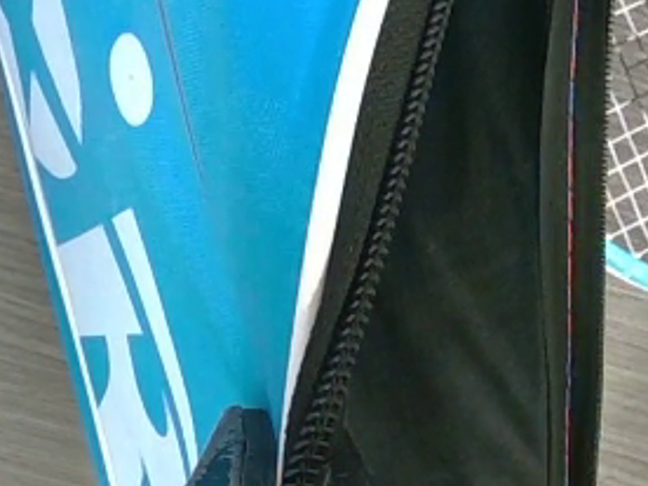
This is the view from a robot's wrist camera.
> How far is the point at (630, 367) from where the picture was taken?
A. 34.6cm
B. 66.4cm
A. 34.6cm
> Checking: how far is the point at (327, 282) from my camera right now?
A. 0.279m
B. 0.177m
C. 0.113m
C. 0.113m
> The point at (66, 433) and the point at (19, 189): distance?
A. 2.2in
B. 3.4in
B. 3.4in
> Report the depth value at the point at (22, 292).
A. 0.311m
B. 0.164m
A. 0.311m
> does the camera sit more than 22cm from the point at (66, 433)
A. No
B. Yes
B. Yes
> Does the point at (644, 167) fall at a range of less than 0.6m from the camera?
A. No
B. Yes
B. Yes
